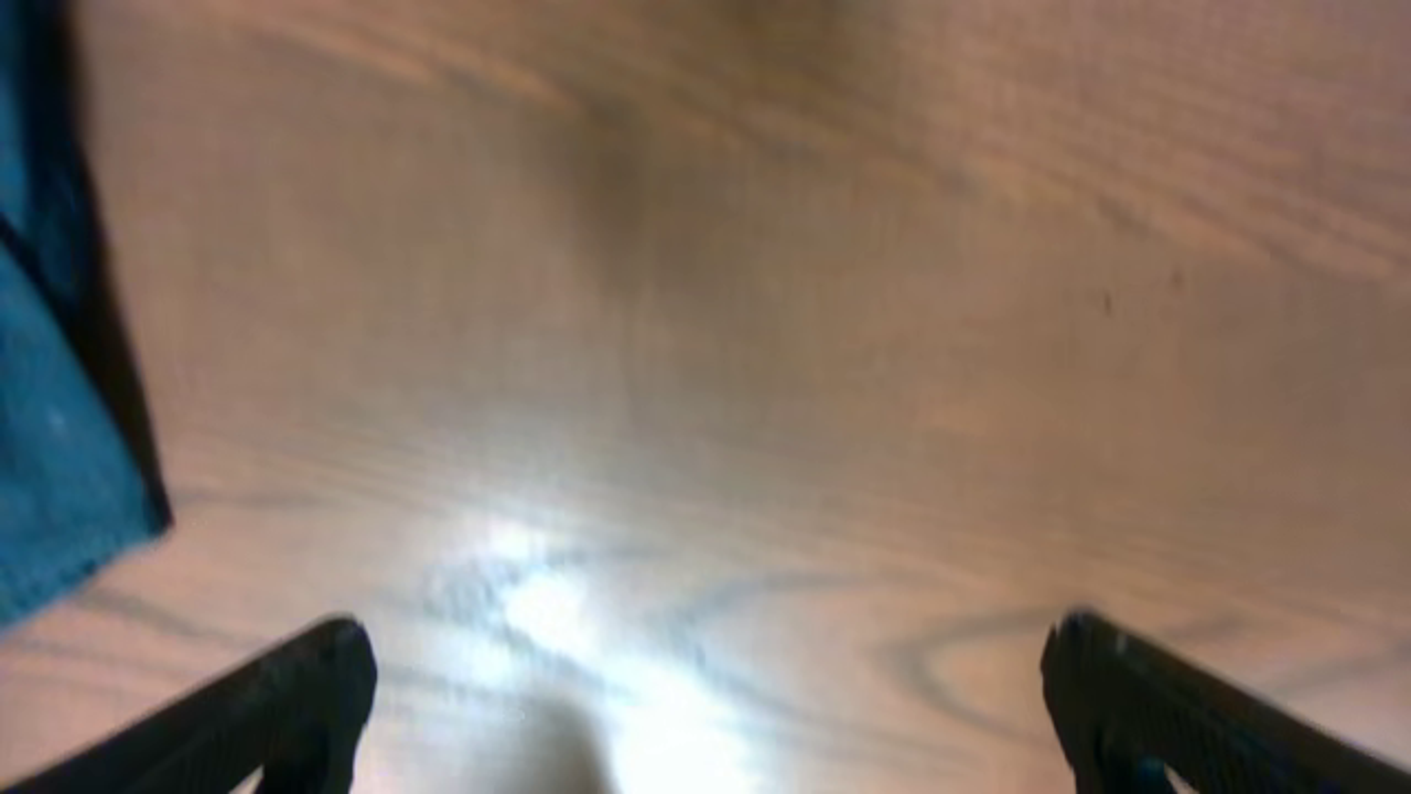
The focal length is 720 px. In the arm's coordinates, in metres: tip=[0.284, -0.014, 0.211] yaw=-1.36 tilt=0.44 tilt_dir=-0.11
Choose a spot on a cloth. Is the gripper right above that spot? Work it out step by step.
Cloth: at (80, 510)
Where the gripper would land: (633, 452)
Error right in the picture ≈ -0.217 m
Error up in the picture ≈ -0.022 m
Picture right, in the arm's axes = (cos(yaw), sin(yaw)) = (cos(-1.36), sin(-1.36)) = (0.209, -0.978)
Picture up, in the arm's axes = (-sin(yaw), cos(yaw)) = (0.978, 0.209)
Move = error right * picture right + error up * picture up = -0.217 * (0.209, -0.978) + (-0.022) * (0.978, 0.209) = (-0.067, 0.208) m
Goal = tip + move = (0.284, -0.014) + (-0.067, 0.208) = (0.217, 0.194) m
Distance to move = sqrt((-0.067)^2 + 0.208^2) = 0.219 m
Lined up (within 0.02 m)? 0.219 >= 0.02, so no
